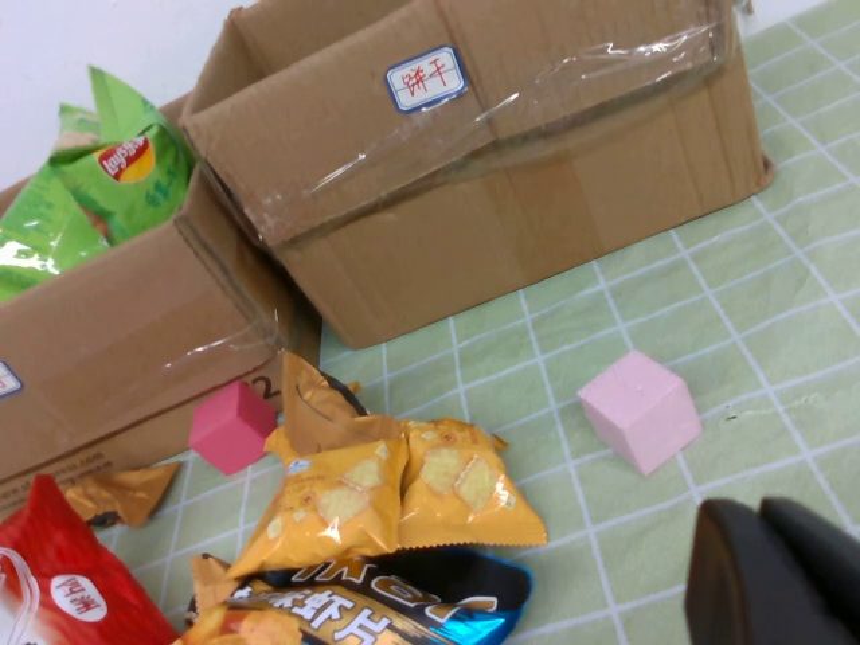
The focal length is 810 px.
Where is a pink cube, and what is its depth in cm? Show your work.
Position in the image: (640, 407)
Edges: (610, 367), (675, 453)
Span in the image = √((675 - 610)² + (453 - 367)²) = 108 px
Physical span ≈ 4.9 cm
Depth = focal length × physical span / span in the image = 810 × 4.9 / 108 = 36.8 cm
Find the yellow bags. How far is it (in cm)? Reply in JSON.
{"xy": [397, 491], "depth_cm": 36.6}
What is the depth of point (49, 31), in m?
0.573
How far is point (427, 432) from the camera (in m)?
0.388
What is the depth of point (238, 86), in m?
0.521
